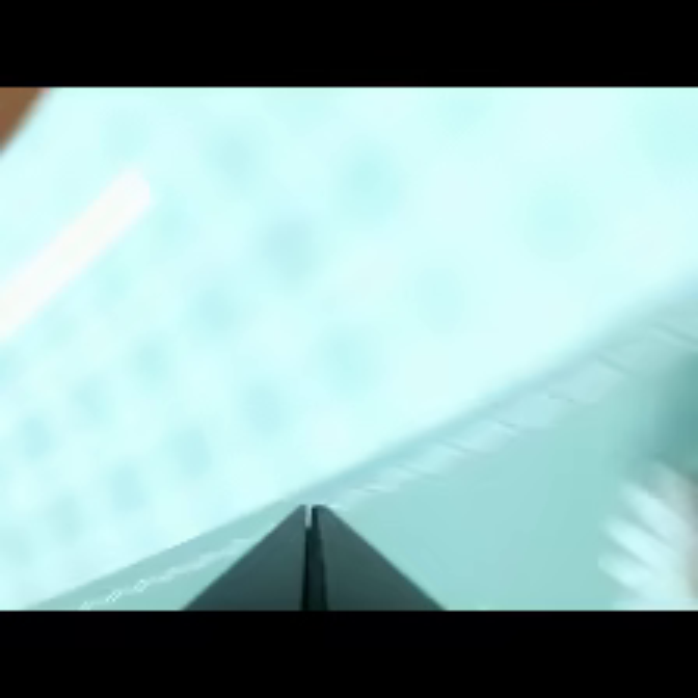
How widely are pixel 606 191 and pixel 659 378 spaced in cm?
10.6

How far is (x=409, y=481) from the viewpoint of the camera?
46.0cm

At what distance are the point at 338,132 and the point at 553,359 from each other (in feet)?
0.659

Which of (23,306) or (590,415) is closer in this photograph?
(590,415)

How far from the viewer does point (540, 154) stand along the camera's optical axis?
0.406 meters

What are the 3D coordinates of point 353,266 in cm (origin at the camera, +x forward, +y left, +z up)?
(47.1, -3.3, 8.0)

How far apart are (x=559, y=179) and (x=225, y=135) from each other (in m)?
0.234

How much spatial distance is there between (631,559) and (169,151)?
0.414 meters

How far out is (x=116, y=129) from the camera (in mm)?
556

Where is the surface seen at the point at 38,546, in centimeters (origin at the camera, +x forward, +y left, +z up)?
(64.0, 23.6, -14.3)

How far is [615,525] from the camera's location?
0.398 m

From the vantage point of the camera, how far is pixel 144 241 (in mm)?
556

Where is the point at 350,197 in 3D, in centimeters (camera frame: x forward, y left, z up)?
(46.8, -3.1, 12.5)

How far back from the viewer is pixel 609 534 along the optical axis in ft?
1.311

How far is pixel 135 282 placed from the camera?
1.848ft

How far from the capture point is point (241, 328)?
0.519 metres

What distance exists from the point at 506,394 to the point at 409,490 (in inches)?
3.49

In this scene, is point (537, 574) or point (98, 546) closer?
point (537, 574)

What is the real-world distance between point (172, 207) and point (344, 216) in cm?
14.5

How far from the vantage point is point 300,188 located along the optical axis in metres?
0.485

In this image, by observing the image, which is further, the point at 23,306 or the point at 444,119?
the point at 23,306
